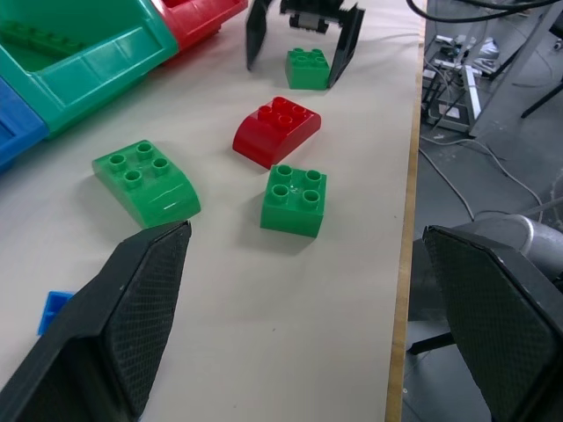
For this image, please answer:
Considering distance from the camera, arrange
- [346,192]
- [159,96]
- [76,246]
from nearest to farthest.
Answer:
[76,246]
[346,192]
[159,96]

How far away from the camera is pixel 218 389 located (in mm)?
125

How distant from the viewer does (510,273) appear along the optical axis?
6.8cm

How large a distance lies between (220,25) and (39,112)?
0.211 meters

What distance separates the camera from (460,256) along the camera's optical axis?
85 mm

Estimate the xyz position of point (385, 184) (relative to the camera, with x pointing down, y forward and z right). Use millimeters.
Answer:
(-17, 209, 63)

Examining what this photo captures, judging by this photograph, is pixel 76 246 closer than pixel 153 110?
Yes

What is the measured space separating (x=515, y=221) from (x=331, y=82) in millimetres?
271

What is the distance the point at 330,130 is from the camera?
0.802ft

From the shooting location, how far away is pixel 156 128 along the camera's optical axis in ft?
0.747

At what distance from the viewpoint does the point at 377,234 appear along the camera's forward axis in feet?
0.595

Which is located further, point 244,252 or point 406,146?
point 406,146

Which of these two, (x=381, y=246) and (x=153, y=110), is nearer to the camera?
(x=381, y=246)

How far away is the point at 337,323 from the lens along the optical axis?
5.75 inches

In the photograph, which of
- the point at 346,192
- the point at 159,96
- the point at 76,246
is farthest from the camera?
the point at 159,96

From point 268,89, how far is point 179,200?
13.7cm

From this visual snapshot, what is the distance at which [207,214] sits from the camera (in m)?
0.184

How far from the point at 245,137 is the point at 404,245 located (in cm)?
11.3

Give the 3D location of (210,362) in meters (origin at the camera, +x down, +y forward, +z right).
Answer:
(0.057, 0.131, -0.027)

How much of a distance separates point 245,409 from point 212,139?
0.161 metres

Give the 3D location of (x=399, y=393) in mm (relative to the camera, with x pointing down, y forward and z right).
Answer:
(69, 130, 45)

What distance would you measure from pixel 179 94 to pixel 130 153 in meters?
0.088

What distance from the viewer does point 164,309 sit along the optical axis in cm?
8.0
